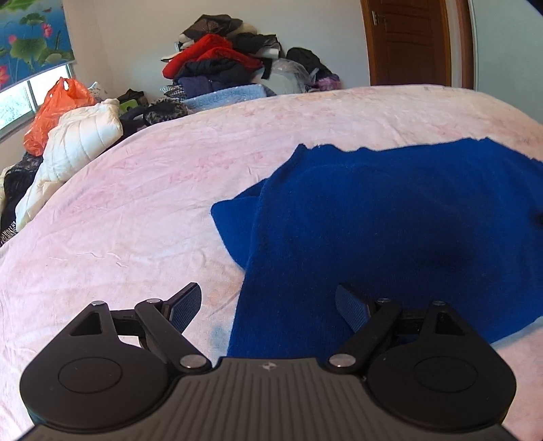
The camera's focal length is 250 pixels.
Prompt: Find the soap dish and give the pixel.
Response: No soap dish in view, so I can't say.

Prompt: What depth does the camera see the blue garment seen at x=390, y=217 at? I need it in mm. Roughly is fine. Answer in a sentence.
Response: The scene depth at the blue garment seen at x=390, y=217 is 188mm.

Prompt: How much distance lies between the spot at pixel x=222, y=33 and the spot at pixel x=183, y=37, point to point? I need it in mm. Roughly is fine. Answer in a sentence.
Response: In the real scene, the spot at pixel x=222, y=33 and the spot at pixel x=183, y=37 are separated by 388mm, point to point.

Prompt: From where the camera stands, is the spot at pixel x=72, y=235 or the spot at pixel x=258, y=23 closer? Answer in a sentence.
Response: Of the spot at pixel x=72, y=235 and the spot at pixel x=258, y=23, nearest the camera position is the spot at pixel x=72, y=235.

